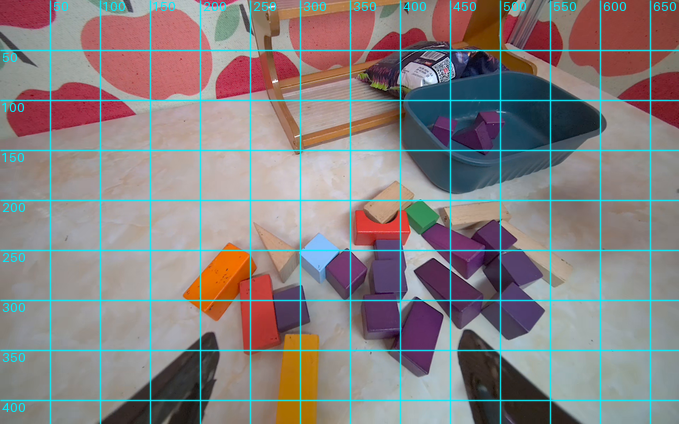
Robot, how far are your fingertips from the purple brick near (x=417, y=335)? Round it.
14 centimetres
